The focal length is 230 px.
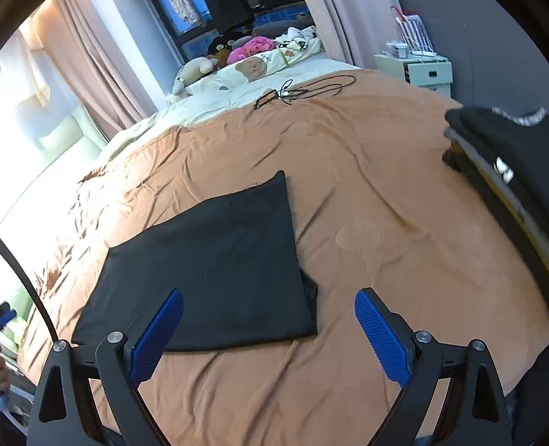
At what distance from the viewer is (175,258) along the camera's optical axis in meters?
0.388

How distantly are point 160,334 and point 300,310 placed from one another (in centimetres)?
18.1

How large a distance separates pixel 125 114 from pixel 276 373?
1.901m

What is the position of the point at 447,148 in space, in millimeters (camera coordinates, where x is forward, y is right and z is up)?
(342, 326, 143)

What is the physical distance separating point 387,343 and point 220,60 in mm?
2116

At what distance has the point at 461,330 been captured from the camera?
0.159 meters

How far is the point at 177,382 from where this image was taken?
8.73 inches

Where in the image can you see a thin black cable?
(301, 92)

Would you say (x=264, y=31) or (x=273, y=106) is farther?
(x=264, y=31)

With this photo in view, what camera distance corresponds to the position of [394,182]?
33.7 cm

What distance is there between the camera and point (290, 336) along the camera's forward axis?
8.70 inches

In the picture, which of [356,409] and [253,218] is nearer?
[356,409]

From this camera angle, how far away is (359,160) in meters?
0.404

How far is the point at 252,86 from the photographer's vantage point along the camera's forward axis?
1241 millimetres

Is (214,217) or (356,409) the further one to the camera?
(214,217)

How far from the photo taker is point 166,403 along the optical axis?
201mm

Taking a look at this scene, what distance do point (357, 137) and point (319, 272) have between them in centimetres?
32.5

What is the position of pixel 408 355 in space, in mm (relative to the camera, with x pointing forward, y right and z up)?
(59, 44, -43)
